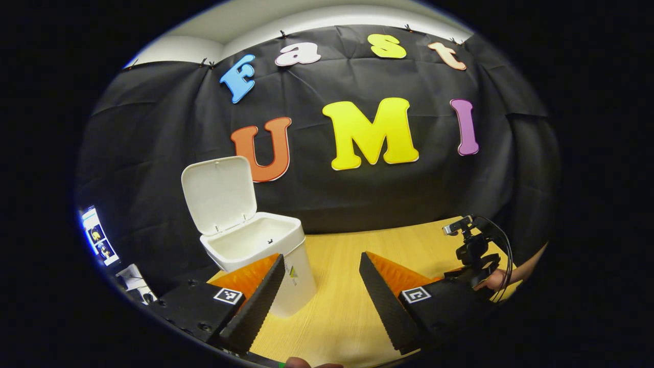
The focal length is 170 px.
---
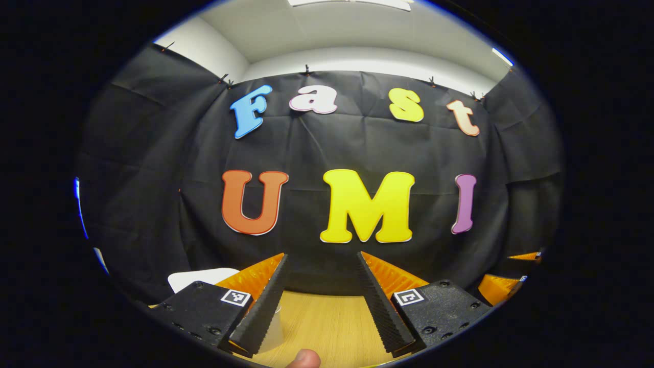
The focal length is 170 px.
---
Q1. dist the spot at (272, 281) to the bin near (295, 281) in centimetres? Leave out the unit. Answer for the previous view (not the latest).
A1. 28.4

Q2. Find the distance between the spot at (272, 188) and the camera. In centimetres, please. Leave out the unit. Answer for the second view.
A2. 57.6

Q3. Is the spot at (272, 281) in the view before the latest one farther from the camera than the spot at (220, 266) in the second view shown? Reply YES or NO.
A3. NO

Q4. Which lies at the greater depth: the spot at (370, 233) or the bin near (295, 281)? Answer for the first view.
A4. spot at (370, 233)

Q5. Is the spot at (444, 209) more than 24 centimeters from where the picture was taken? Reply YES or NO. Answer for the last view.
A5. YES

